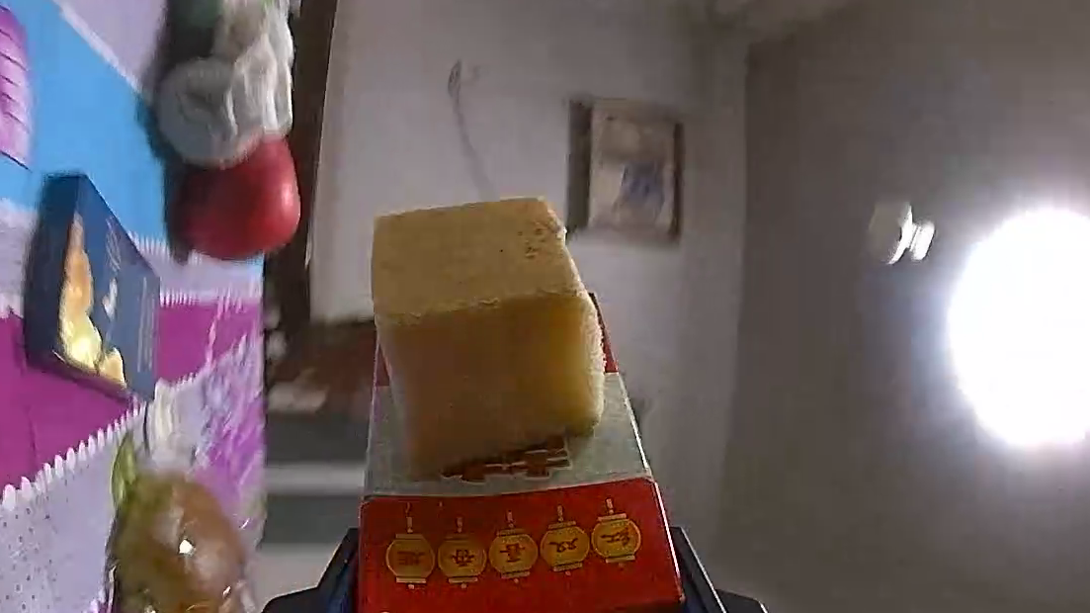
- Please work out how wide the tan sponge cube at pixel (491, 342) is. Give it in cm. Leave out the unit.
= 3.6
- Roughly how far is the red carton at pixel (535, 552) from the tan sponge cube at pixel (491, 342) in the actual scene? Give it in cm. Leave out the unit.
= 3.6
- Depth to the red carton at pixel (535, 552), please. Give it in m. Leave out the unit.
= 0.100
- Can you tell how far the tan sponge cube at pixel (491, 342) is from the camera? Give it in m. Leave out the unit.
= 0.100
